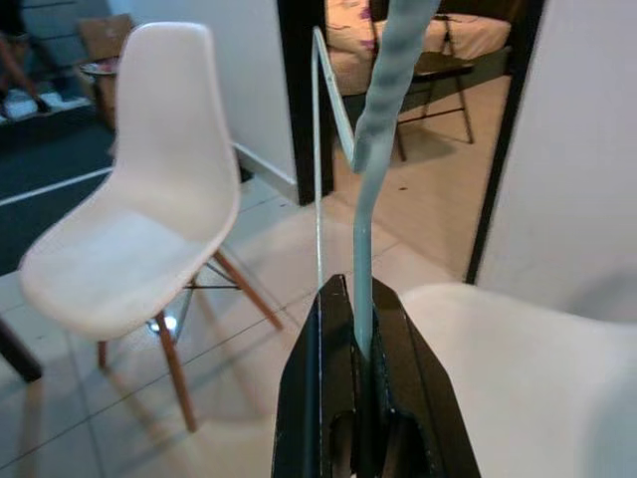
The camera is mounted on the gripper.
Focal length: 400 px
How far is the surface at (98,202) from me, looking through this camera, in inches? 36.4 in
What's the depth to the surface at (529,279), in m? 0.884 m
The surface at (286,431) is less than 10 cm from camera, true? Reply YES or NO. YES
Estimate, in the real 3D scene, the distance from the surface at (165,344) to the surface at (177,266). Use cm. 18.4 cm
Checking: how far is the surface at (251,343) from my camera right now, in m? 1.176 m
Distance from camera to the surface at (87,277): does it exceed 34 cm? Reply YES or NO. YES
